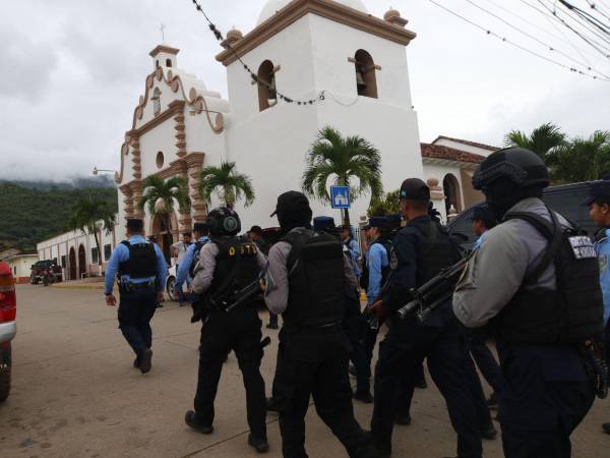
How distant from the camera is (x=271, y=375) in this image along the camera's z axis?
5.31 meters

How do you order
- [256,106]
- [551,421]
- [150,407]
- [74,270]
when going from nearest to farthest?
1. [551,421]
2. [150,407]
3. [256,106]
4. [74,270]

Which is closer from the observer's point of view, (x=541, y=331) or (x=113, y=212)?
(x=541, y=331)

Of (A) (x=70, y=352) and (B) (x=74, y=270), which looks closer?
(A) (x=70, y=352)

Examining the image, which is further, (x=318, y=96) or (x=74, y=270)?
(x=74, y=270)

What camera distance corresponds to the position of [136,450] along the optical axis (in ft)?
11.4

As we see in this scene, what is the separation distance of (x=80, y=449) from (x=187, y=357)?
8.87 feet

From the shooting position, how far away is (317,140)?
1403 centimetres

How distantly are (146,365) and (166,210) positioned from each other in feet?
48.4

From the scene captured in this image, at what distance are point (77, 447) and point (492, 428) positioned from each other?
312cm

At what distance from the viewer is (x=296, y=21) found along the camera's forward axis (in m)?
16.0

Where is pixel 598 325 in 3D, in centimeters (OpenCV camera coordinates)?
(114, 37, 183)

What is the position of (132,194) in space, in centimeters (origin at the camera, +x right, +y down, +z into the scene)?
(-948, -187, 2588)

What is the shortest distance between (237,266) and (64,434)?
6.54ft

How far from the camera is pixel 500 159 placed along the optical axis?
6.46 feet

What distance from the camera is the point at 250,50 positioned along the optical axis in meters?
17.9

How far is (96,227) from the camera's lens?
98.2 feet

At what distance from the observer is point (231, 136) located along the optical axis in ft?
62.2

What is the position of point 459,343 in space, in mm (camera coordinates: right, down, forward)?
(989, 734, 3020)

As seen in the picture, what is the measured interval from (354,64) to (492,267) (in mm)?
16118

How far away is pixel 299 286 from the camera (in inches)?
109

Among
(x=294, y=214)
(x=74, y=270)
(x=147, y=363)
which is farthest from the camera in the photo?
(x=74, y=270)

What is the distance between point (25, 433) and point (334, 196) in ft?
23.6
